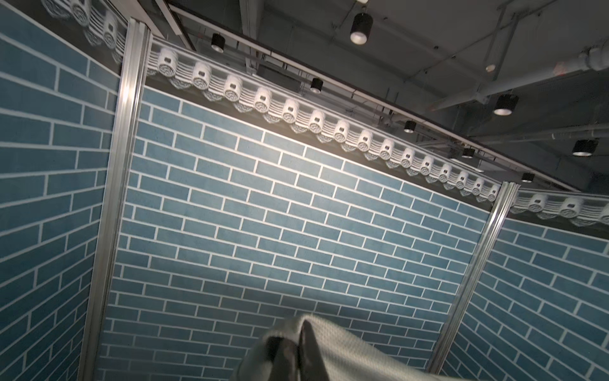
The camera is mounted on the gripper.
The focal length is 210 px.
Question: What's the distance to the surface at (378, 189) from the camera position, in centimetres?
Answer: The depth is 68.2 centimetres.

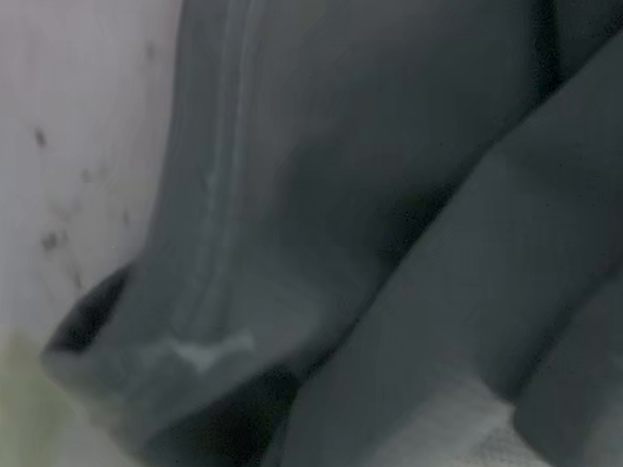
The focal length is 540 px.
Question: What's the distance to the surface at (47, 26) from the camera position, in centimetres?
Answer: The depth is 6.8 centimetres.

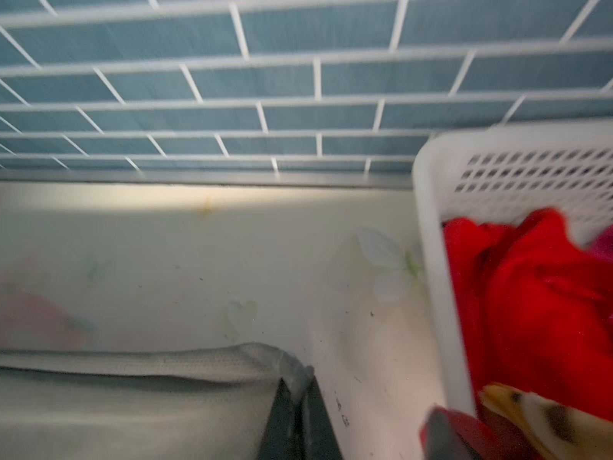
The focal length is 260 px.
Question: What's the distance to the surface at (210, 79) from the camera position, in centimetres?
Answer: The depth is 25.5 centimetres.

